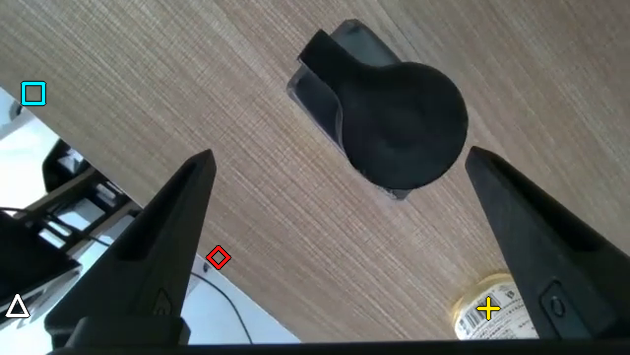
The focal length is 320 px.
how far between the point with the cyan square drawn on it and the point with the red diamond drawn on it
6.4 inches
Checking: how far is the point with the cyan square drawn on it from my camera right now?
8.1 inches
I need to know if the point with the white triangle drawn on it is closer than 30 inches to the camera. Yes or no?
yes
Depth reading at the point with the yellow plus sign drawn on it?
8.6 inches
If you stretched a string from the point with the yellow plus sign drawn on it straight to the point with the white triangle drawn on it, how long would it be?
25.1 inches
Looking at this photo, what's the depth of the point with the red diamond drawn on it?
9.3 inches
